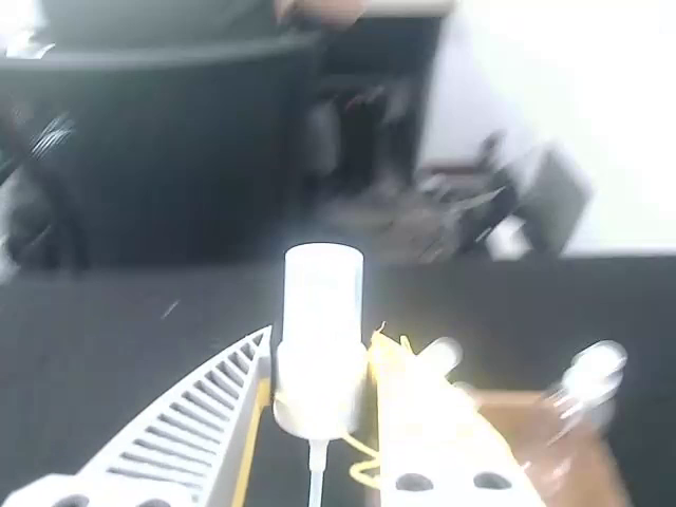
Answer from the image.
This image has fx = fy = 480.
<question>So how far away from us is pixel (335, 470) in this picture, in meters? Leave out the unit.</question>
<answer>0.386</answer>
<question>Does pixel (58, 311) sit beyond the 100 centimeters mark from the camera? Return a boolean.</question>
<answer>false</answer>
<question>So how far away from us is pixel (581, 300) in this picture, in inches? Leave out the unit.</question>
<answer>19.0</answer>
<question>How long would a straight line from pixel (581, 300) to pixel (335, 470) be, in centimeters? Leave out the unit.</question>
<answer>29.5</answer>
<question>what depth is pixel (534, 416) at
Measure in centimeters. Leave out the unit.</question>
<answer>37.0</answer>
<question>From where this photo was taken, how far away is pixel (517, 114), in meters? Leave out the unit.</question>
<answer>1.578</answer>
